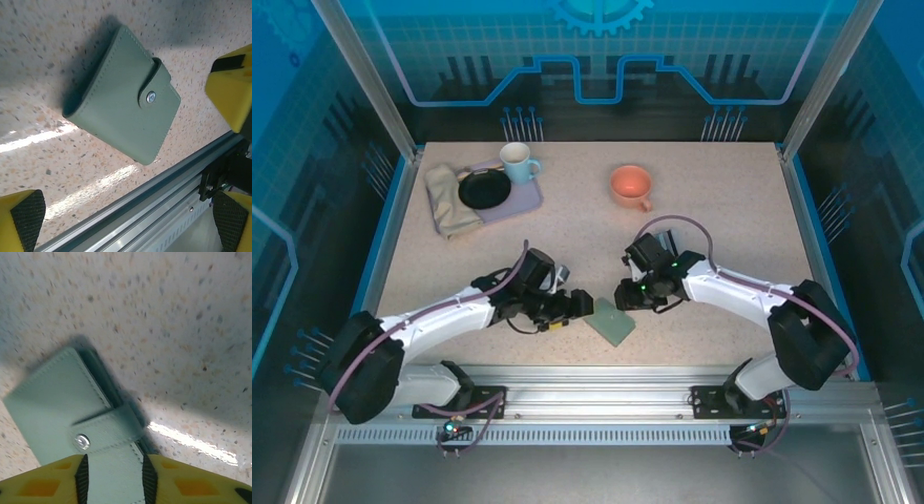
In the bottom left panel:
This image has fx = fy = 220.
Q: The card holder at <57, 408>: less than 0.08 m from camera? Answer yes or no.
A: No.
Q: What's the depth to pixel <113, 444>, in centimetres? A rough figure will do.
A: 13 cm from the camera.
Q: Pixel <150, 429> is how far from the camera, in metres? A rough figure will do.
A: Estimated at 0.14 m.
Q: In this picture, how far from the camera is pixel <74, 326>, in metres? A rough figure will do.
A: Its depth is about 0.14 m.
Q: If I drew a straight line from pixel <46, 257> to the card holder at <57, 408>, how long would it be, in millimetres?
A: approx 96 mm
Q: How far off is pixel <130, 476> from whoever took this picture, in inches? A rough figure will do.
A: Estimated at 5 in.
